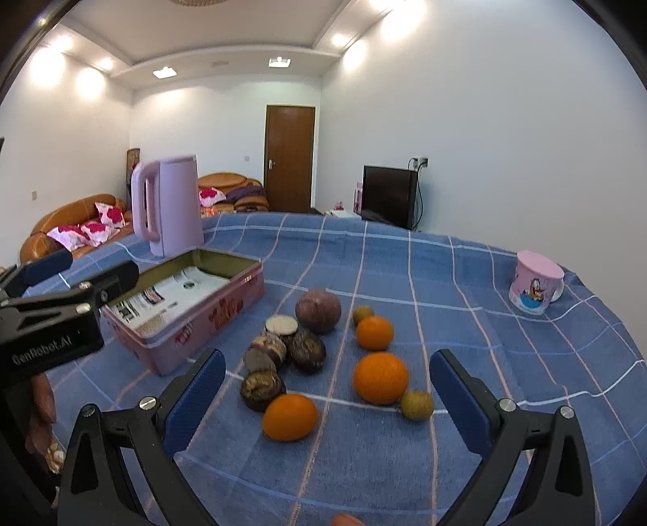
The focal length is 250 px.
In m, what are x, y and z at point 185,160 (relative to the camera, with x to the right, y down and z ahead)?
(-0.291, -0.245, 0.411)

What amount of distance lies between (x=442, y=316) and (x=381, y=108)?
2.358 m

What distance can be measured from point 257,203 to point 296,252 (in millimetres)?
3073

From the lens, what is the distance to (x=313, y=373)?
216 millimetres

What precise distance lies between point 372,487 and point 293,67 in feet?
15.496

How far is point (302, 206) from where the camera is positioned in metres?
4.462

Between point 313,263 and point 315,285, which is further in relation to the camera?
point 313,263

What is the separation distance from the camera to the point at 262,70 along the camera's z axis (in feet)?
9.984

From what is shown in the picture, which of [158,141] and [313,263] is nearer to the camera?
[313,263]

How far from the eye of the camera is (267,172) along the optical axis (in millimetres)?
3996

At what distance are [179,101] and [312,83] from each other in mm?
2405

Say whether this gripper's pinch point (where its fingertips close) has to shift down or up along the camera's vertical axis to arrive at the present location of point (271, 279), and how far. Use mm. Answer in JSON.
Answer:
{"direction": "up", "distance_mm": 35}

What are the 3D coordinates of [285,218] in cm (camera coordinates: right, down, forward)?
(-8.8, -13.0, 52.6)

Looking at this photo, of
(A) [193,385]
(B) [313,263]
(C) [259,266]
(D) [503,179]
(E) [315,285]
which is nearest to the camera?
(A) [193,385]

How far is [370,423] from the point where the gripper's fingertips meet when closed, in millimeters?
91

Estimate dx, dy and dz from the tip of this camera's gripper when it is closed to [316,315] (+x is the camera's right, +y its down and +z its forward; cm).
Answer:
(-1.2, 0.1, 12.3)

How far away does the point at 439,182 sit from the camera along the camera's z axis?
4.715ft

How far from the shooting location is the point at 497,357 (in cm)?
22.3

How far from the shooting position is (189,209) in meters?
0.462

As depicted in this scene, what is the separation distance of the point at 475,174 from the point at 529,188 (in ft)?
1.225

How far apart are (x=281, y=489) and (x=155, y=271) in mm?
326

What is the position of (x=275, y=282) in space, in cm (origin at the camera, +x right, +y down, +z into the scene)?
(-7.8, 0.6, 37.5)

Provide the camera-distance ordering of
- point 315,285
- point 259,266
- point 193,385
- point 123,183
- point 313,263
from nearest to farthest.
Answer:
point 193,385, point 259,266, point 315,285, point 313,263, point 123,183

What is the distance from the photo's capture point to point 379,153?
6.932 feet

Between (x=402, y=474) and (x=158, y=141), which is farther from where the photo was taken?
(x=158, y=141)

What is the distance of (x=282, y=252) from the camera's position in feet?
1.568

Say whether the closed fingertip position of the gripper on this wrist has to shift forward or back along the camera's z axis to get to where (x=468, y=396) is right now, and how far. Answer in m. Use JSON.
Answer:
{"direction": "back", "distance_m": 0.061}
